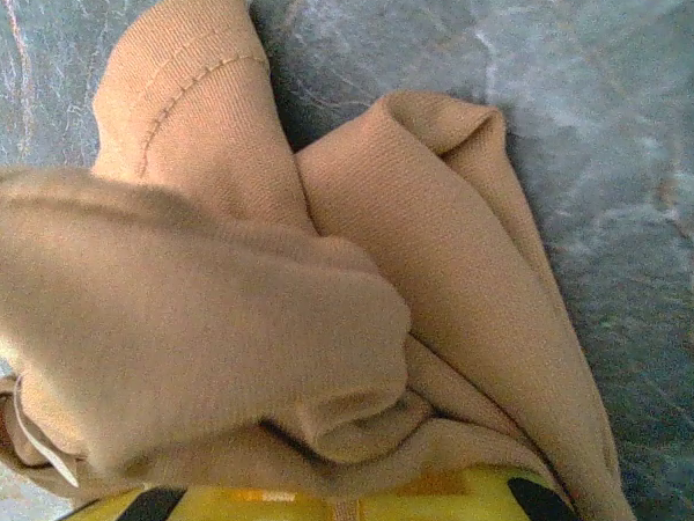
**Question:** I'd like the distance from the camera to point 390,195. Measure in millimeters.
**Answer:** about 65 millimeters

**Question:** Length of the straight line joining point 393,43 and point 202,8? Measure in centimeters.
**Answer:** about 3.1 centimeters

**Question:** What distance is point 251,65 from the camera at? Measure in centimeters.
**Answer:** about 7.2 centimeters

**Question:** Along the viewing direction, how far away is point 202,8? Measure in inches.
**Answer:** about 2.8 inches

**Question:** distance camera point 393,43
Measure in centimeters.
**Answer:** about 6.7 centimeters

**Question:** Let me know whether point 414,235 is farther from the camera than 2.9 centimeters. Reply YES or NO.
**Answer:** YES

